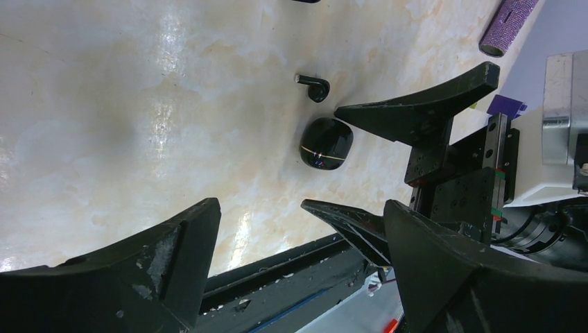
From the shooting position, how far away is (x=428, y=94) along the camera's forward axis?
8.83 inches

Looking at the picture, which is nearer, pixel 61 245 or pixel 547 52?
pixel 61 245

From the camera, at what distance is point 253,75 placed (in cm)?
19.5

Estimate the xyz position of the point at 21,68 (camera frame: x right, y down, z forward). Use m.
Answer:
(-0.111, -0.039, 0.119)

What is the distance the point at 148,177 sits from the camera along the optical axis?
0.577 feet

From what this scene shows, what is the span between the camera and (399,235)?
118 millimetres

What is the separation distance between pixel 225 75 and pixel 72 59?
76 mm

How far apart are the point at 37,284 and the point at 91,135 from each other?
0.399 feet

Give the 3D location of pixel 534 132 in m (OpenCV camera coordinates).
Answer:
(0.128, -0.019, 0.160)

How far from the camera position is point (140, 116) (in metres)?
0.16

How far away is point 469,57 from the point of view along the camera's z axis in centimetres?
43.4

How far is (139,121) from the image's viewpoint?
0.16 meters

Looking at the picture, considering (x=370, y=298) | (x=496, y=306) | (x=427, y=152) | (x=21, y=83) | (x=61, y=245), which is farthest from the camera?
(x=370, y=298)

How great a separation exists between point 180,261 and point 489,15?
0.51m

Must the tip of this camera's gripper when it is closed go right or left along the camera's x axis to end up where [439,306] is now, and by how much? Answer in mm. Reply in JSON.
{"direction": "right", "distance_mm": 40}

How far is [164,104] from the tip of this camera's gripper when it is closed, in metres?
0.09

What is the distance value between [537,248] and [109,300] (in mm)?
249

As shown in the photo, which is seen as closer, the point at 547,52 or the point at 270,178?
the point at 270,178

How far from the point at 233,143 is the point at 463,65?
384 mm

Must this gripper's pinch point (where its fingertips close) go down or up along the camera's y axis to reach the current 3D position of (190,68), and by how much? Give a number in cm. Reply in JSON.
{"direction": "up", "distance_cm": 7.3}

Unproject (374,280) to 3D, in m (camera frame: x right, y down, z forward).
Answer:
(0.141, 0.212, 0.556)

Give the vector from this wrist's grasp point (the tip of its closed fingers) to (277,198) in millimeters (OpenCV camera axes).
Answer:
(-19, 9, 118)

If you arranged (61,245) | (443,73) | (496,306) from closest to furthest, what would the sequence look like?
(496,306) < (61,245) < (443,73)

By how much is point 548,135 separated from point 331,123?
15.0 centimetres

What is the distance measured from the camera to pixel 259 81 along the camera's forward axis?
0.20 metres

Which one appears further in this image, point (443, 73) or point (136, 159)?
point (443, 73)

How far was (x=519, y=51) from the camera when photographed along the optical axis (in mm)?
607
